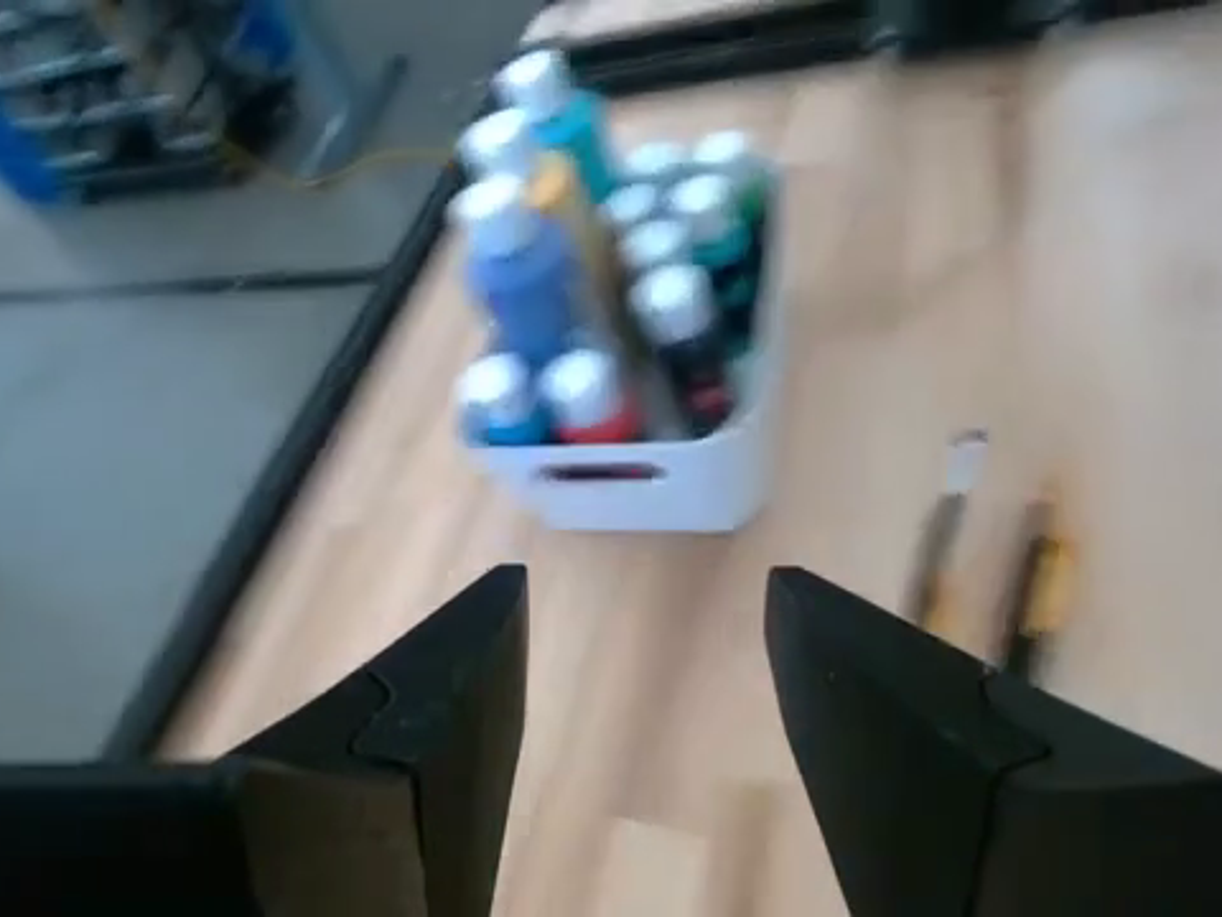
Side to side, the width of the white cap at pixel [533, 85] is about 3.4 cm.
